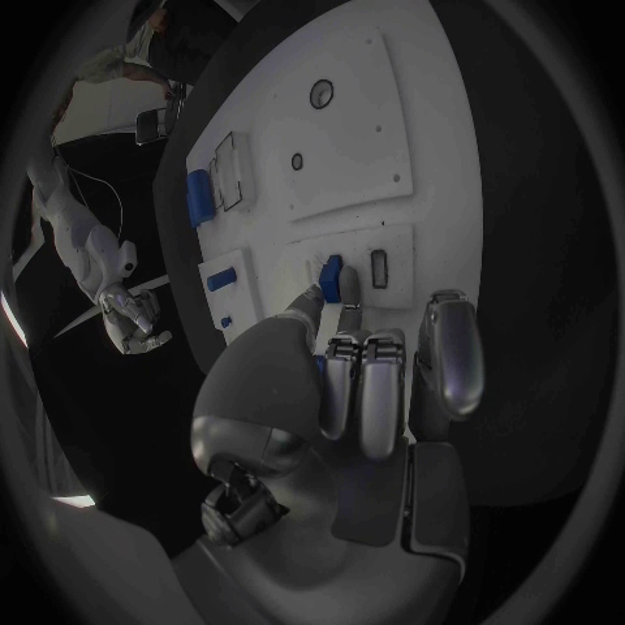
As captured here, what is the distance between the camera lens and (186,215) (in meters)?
0.288

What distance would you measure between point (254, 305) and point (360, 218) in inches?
5.96

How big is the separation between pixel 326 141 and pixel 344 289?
0.094 m

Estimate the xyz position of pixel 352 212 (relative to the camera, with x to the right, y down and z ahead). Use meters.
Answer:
(0.029, -0.063, 0.129)

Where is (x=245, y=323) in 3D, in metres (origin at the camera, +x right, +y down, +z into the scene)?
(-0.098, 0.012, 0.238)

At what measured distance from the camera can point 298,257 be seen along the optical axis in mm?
160

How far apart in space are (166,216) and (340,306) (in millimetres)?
526

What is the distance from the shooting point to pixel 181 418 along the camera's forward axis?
0.869 m

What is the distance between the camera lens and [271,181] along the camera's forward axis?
0.157m

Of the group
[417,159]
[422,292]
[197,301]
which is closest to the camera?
[417,159]

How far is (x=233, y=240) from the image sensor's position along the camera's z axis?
215 millimetres

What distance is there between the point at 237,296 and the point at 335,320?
0.139 m

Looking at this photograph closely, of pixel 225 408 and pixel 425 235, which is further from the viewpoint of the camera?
pixel 425 235

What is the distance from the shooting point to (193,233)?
0.292m

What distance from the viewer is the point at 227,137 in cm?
14.2

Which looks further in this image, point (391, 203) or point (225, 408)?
point (391, 203)

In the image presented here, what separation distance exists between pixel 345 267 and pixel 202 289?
33.5 centimetres

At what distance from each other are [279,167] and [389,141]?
0.321 feet

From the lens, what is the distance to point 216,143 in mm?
177

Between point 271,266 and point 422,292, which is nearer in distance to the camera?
point 422,292

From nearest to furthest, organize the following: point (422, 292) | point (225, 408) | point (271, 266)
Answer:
1. point (225, 408)
2. point (422, 292)
3. point (271, 266)

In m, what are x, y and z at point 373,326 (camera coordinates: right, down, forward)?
(0.050, 0.009, 0.150)

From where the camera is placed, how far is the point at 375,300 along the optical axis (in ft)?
0.440
